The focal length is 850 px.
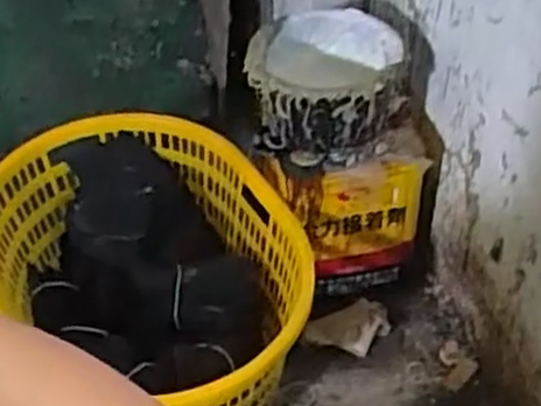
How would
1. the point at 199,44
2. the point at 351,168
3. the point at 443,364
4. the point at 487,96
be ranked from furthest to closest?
the point at 199,44
the point at 443,364
the point at 351,168
the point at 487,96

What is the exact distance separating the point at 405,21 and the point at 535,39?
0.362 meters

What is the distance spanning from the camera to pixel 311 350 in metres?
1.530

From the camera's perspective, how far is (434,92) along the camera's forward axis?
4.633 feet

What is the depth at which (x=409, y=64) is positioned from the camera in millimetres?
1474

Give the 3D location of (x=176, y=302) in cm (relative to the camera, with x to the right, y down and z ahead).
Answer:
(-16.0, 16.9, 144.9)

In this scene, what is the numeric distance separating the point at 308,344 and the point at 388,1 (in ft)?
2.014

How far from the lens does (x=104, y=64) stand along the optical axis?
2429mm

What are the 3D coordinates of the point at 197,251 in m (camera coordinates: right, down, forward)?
(-0.131, 0.087, 1.528)

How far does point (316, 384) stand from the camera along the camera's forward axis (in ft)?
4.891

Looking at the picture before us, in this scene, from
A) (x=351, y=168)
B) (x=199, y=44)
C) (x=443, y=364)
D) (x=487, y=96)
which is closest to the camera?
(x=487, y=96)

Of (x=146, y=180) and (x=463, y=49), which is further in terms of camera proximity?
(x=146, y=180)

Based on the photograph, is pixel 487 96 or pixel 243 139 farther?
pixel 243 139

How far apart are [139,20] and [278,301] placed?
1.223 m

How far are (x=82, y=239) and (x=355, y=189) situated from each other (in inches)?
19.98

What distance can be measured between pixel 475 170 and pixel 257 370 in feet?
1.505

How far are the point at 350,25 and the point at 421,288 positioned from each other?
0.517 m

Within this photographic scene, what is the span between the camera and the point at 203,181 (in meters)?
1.564

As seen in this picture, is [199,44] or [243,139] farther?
[199,44]

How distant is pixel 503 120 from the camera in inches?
47.65

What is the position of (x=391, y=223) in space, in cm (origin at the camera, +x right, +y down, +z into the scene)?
(20.5, 3.5, 144.5)

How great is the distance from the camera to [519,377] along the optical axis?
4.568 ft

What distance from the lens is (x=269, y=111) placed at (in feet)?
4.277
